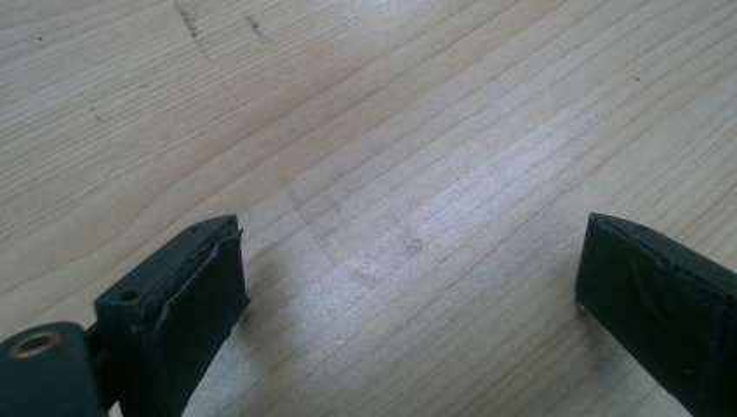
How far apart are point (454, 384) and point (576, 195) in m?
0.065

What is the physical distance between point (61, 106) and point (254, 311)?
10.5cm

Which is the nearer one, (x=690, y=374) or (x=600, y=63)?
(x=690, y=374)

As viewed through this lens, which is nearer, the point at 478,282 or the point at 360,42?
the point at 478,282

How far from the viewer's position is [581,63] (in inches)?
5.07

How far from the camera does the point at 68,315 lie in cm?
10.6

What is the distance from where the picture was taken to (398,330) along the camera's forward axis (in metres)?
0.100

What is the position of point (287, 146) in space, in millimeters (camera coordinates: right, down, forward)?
(-26, -20, 122)

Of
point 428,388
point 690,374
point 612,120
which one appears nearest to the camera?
point 690,374

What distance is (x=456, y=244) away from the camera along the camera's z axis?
4.24 inches

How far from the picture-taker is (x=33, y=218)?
4.62 inches

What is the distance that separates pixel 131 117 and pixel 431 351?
124mm

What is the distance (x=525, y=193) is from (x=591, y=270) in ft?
0.113

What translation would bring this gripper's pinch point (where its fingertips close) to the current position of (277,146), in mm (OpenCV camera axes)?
(-39, -28, 9)

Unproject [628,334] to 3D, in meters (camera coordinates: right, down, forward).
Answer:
(0.052, 0.025, 0.075)

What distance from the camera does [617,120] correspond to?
0.393 feet

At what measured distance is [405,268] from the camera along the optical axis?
0.347 ft

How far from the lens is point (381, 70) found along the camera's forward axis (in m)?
0.131

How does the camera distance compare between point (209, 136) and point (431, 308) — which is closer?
point (431, 308)

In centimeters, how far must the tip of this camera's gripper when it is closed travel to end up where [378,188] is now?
1.5

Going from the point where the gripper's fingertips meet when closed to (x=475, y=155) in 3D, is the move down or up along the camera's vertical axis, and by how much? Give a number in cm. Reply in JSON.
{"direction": "up", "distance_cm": 2.4}

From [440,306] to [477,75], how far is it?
79 millimetres

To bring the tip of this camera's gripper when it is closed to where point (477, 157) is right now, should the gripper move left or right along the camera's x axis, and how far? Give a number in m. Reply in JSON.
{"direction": "right", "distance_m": 0.024}

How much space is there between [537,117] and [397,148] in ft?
0.154

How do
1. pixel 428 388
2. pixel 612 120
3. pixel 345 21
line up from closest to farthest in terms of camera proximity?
pixel 428 388 < pixel 612 120 < pixel 345 21

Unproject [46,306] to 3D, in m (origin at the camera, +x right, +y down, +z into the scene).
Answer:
(-0.093, 0.028, 0.107)

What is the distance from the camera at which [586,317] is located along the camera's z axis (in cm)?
9.9
